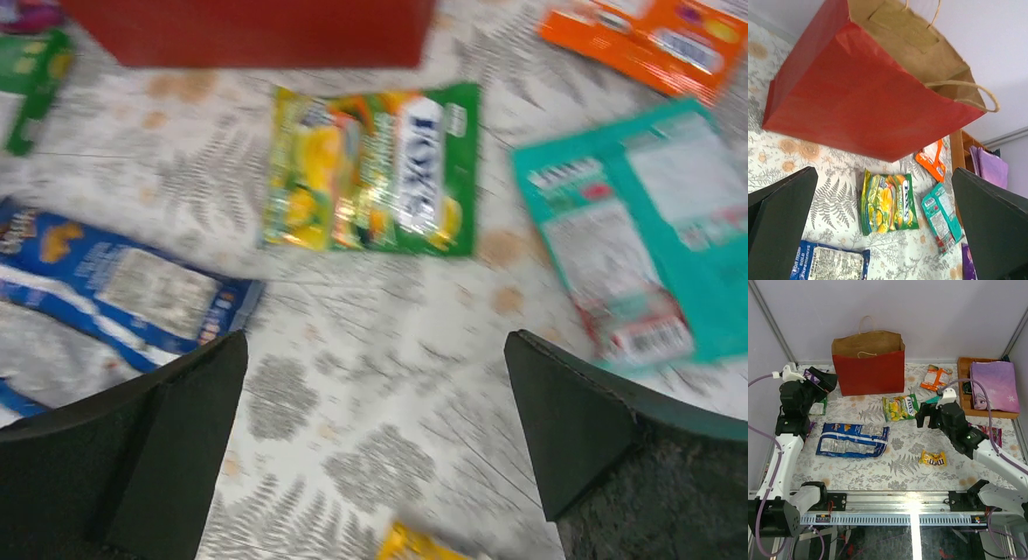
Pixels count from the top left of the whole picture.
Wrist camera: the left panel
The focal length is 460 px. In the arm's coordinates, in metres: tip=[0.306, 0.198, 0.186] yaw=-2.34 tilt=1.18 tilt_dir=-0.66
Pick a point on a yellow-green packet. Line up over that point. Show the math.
Yellow-green packet: pixel (374, 170)
Going straight down, the gripper lands at: (445, 384)
Gap right in the picture: about -0.041 m
Gap up in the picture: about 0.153 m
Picture right, in the arm's axes = (cos(yaw), sin(yaw)) = (cos(-2.34), sin(-2.34)) = (-0.696, -0.718)
Picture up, in the arm's axes = (-sin(yaw), cos(yaw)) = (0.718, -0.696)
Move = gap right * picture right + gap up * picture up = -0.041 * (-0.696, -0.718) + 0.153 * (0.718, -0.696) = (0.138, -0.077) m
Goal = tip + move = (0.306, 0.198) + (0.138, -0.077) = (0.444, 0.121) m
Distance to move = sqrt(0.138^2 + (-0.077)^2) = 0.158 m
Lined up before the move (within 0.02 m)? 0.158 >= 0.02, so no
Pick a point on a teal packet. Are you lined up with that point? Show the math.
Teal packet: pixel (637, 250)
Going straight down, the gripper lands at: (445, 384)
Gap right in the picture: about 0.126 m
Gap up in the picture: about 0.076 m
Picture right, in the arm's axes = (cos(yaw), sin(yaw)) = (cos(-2.34), sin(-2.34)) = (-0.696, -0.718)
Picture up, in the arm's axes = (-sin(yaw), cos(yaw)) = (0.718, -0.696)
Move = gap right * picture right + gap up * picture up = 0.126 * (-0.696, -0.718) + 0.076 * (0.718, -0.696) = (-0.033, -0.143) m
Goal = tip + move = (0.306, 0.198) + (-0.033, -0.143) = (0.273, 0.055) m
Distance to move = sqrt((-0.033)^2 + (-0.143)^2) = 0.147 m
Lined up (within 0.02 m)? 0.147 >= 0.02, so no
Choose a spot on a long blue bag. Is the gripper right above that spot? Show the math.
Long blue bag: pixel (118, 286)
Going straight down, the gripper lands at: (445, 384)
Gap right in the picture: about -0.253 m
Gap up in the picture: about 0.080 m
Picture right, in the arm's axes = (cos(yaw), sin(yaw)) = (cos(-2.34), sin(-2.34)) = (-0.696, -0.718)
Picture up, in the arm's axes = (-sin(yaw), cos(yaw)) = (0.718, -0.696)
Move = gap right * picture right + gap up * picture up = -0.253 * (-0.696, -0.718) + 0.080 * (0.718, -0.696) = (0.234, 0.126) m
Goal = tip + move = (0.306, 0.198) + (0.234, 0.126) = (0.540, 0.324) m
Distance to move = sqrt(0.234^2 + 0.126^2) = 0.266 m
Lined up (within 0.02 m)? 0.266 >= 0.02, so no
